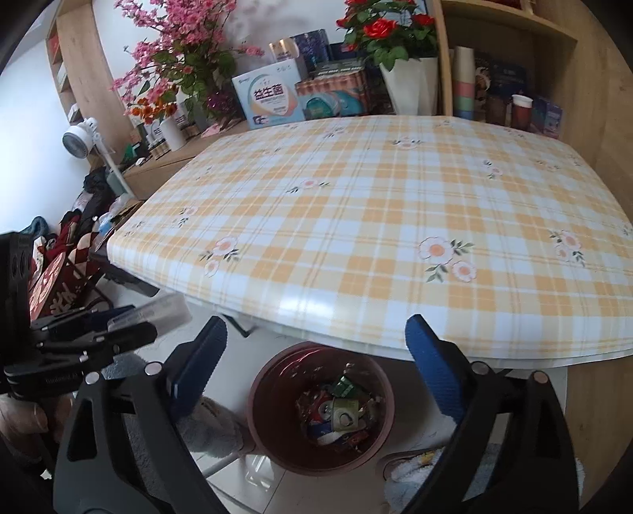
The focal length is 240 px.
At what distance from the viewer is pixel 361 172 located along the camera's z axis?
37.5 centimetres

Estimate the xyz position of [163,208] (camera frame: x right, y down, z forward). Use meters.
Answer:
(-0.363, -0.107, 0.487)

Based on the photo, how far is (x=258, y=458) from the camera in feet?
1.598

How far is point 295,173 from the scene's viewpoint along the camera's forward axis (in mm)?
421

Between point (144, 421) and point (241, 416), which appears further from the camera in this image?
point (241, 416)

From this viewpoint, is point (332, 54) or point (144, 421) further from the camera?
point (332, 54)

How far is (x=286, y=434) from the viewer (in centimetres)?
42.6

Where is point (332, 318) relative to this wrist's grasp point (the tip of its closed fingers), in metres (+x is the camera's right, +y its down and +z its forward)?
(0.013, 0.025, 0.094)

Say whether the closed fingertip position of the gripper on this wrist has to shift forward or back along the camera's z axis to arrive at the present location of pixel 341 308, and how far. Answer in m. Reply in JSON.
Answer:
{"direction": "forward", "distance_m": 0.095}

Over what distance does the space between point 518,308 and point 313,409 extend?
19.00 inches

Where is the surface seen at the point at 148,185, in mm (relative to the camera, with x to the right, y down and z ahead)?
(-1070, -434, 1239)

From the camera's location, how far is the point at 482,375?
64 mm

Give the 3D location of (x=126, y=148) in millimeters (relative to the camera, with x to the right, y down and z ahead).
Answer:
(-1424, -781, 1276)

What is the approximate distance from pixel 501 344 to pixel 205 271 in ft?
1.138

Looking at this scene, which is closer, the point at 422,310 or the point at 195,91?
the point at 422,310

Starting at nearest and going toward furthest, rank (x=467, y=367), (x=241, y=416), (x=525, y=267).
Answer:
1. (x=467, y=367)
2. (x=525, y=267)
3. (x=241, y=416)

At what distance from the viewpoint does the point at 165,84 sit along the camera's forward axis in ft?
2.024

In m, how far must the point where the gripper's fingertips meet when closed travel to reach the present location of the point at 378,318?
0.099

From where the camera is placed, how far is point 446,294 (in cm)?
20.1

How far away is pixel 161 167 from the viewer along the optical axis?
1.061m

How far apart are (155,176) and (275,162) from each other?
1116 millimetres

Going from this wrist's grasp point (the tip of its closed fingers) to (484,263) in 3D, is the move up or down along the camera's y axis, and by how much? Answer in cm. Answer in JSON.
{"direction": "up", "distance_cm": 2.6}

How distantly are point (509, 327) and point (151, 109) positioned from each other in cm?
152.6

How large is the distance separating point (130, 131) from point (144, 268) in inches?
75.60

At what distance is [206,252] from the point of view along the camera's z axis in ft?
1.066

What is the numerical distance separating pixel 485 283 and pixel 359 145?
0.359 m

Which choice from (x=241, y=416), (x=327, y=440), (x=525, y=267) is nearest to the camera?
(x=525, y=267)
